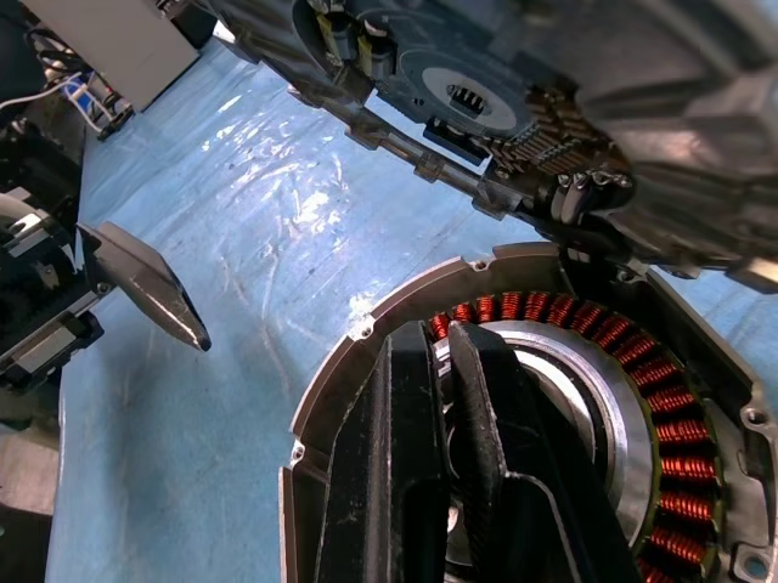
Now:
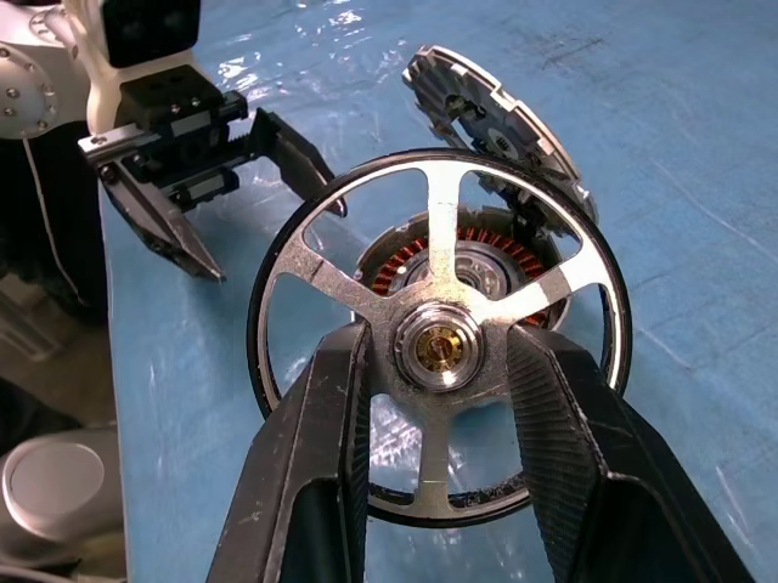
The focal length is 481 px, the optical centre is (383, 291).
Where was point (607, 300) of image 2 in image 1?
moved
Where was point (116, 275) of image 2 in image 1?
[62, 493]
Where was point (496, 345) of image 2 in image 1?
moved
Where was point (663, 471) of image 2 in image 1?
on the gripper
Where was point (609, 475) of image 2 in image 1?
on the gripper
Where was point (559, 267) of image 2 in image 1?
moved
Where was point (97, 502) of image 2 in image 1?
out of view
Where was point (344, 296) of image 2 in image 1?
moved
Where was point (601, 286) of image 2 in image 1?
moved
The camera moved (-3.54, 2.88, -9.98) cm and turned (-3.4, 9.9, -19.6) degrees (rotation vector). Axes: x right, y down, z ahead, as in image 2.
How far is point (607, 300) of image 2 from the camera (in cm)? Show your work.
In image 1: it moved, so can't triangulate
Depth ≈ 9.9 cm
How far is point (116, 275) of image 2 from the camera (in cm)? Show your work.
In image 1: (62, 493)
Lens distortion: small
Without the rotation = (62, 493) rotated by (3.4, -9.9, 19.6) degrees = (-122, 340)
Shift in x = -122 - 116 = -238 px
Pixels from centre = -122 - 383 = -505 px
Depth = (focal length × move right - pixels from centre × move ahead) / shift = (481 × (-3.54) - (-505) × (-9.98)) / (-238) = (-1702.74 - 5039.9) / (-238) = -6742.64 / (-238) = 28.3 cm
